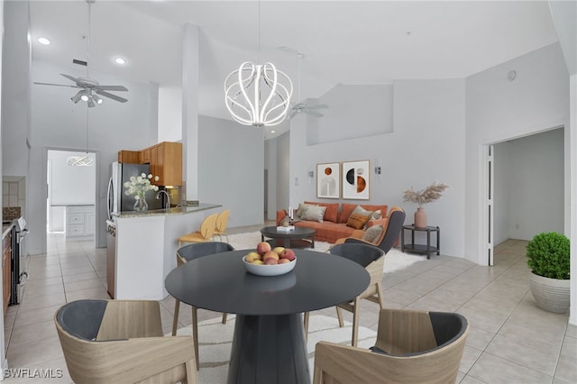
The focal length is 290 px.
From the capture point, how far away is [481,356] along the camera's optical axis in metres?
2.22

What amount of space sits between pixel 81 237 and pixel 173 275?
23.9 ft

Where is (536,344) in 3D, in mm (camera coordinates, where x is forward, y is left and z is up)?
(2375, -2015, -1240)

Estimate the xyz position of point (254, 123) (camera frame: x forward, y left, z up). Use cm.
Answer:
(285, 33, 67)

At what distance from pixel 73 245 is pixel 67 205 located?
4.12 feet

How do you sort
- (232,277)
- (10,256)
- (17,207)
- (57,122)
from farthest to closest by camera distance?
1. (57,122)
2. (17,207)
3. (10,256)
4. (232,277)

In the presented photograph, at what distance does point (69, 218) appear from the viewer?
23.5ft

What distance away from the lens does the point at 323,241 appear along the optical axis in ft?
20.9

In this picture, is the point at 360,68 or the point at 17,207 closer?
the point at 17,207

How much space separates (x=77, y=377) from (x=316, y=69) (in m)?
6.24

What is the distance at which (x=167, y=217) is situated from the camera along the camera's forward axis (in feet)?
11.3

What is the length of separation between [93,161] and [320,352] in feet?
29.5

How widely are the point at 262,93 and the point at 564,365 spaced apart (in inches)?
264

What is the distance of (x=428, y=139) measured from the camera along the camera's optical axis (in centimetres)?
566

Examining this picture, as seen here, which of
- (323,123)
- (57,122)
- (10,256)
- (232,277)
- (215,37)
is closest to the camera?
(232,277)

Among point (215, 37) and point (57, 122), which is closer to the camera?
point (215, 37)

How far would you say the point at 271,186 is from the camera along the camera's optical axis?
11812 millimetres

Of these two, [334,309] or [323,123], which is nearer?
[334,309]

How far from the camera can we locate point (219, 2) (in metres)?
4.02

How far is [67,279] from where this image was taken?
4.07 metres

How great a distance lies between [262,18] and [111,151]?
15.4 feet

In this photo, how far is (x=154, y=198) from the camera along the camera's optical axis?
237 inches

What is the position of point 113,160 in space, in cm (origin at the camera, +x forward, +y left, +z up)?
(676, 405, 74)
